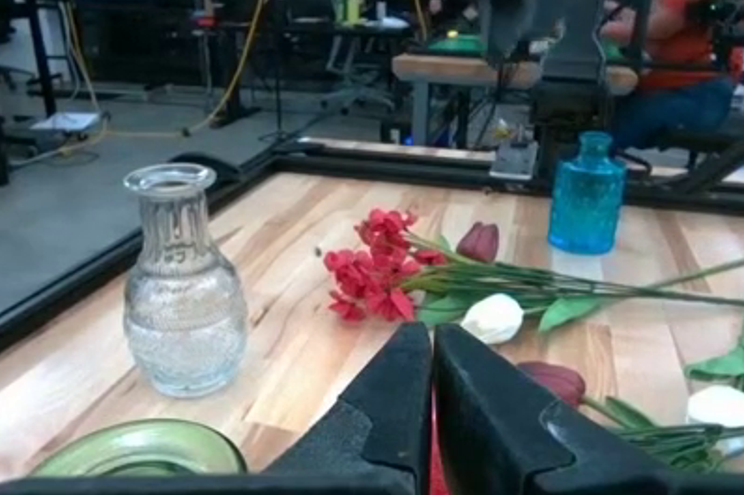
Q1. How must the blue vase located at (589,176) translate in the camera frame (left/right, up/down, forward/back) to arrive where the white tulip located at (494,316) is? A rough figure will do.
A1. left by 0.11 meters, then down by 0.11 meters, then back by 0.13 meters

Q2. Looking at the gripper camera image, is the blue vase narrower than 0.1 meters? True or false?
A2. true

Q3. the spot where the maroon tulip located at (483,240) is: what camera-relative move (left/right, up/down, forward/back) gets the blue vase located at (589,176) there? A rough figure will do.
A3. left by 0.10 meters, then down by 0.06 meters, then back by 0.03 meters

